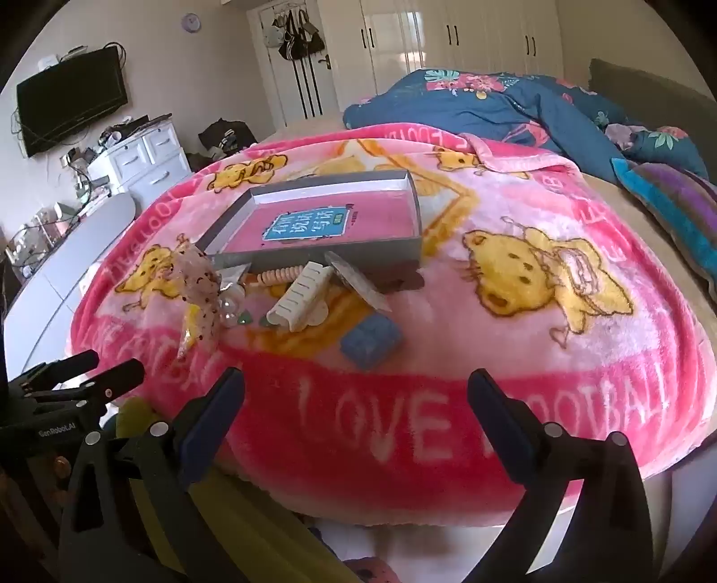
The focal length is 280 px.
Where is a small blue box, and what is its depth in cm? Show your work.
Location: (369, 343)
Edge pixels: (351, 360), (391, 320)
Size in the image = √((391 − 351)² + (360 − 320)²) = 57 px
Physical size ≈ 4.5 cm
Depth = focal length × physical size ÷ size in the image = 280 × 4.5 ÷ 57 = 22.1 cm
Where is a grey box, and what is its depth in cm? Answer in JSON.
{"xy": [379, 254], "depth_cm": 29.0}
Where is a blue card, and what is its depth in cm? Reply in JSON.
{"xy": [327, 221], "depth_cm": 39.6}
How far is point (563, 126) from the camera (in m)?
0.448
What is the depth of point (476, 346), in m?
0.214
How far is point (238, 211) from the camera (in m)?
0.447
